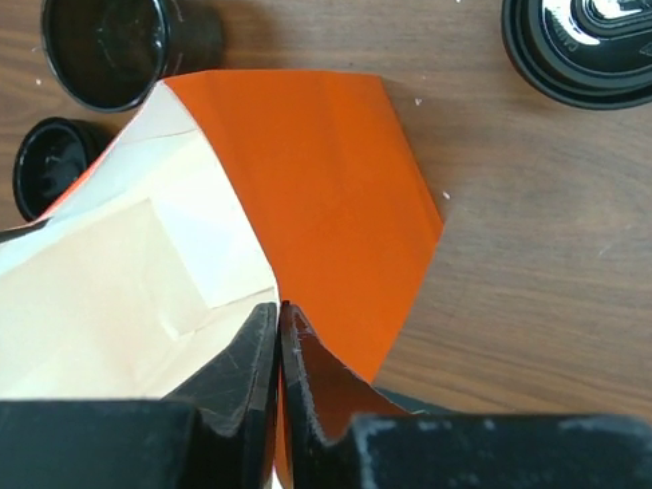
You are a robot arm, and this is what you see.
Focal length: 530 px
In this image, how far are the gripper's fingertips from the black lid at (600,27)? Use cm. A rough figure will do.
18 cm
